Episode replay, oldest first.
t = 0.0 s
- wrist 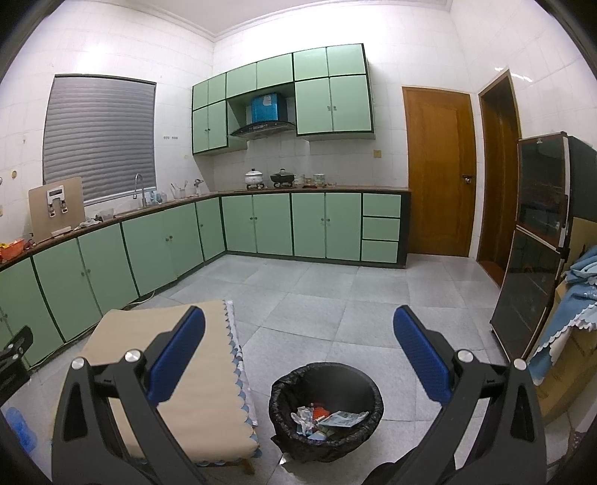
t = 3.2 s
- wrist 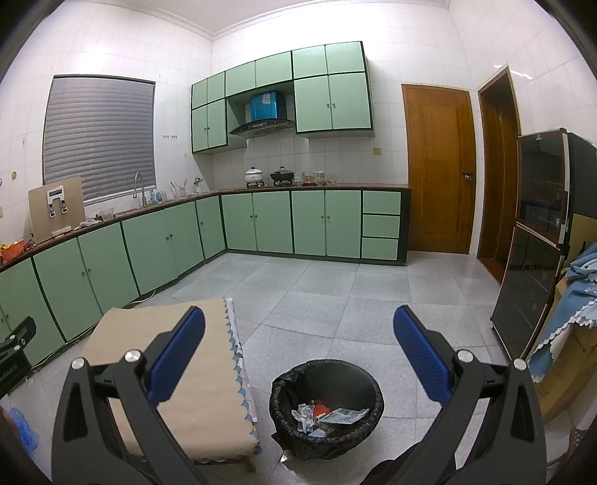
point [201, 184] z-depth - 9.6 feet
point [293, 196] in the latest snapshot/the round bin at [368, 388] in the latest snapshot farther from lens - point [293, 196] in the latest snapshot
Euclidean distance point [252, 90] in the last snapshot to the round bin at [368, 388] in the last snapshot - 9.4 feet
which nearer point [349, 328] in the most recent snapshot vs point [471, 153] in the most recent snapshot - point [349, 328] in the most recent snapshot
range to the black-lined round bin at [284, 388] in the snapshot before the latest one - 2.1 feet
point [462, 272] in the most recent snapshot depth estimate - 6.0 feet
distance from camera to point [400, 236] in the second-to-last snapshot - 6.7 feet
